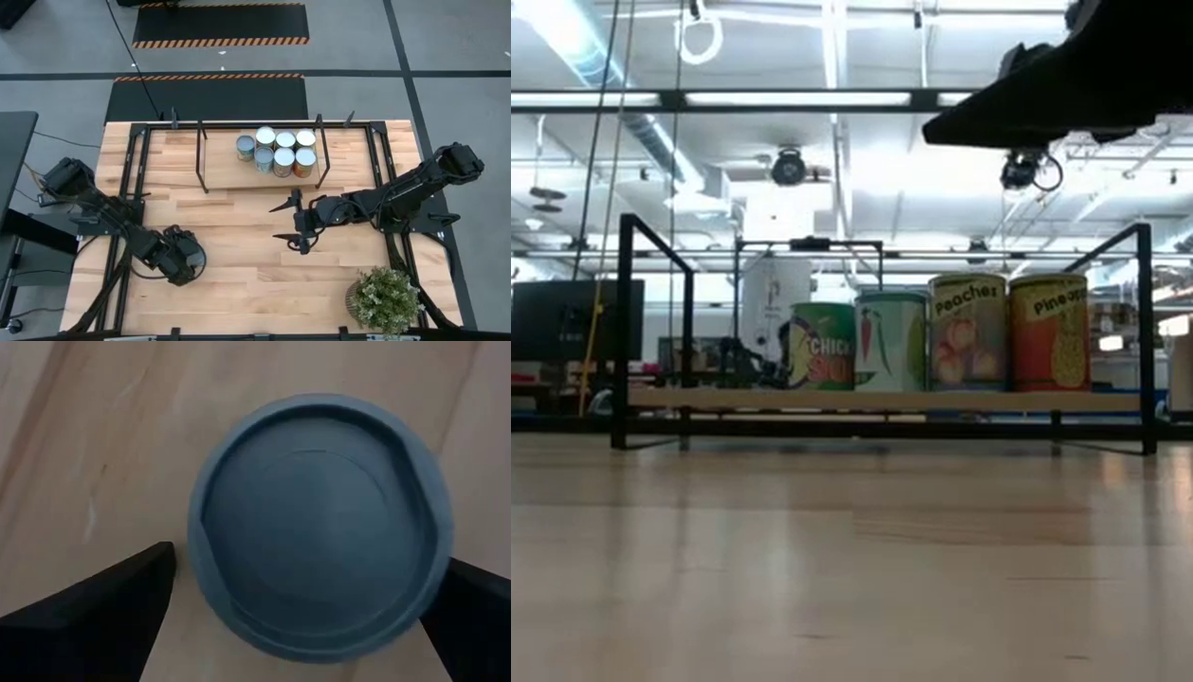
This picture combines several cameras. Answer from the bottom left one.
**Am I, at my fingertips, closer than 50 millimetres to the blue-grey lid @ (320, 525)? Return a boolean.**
True

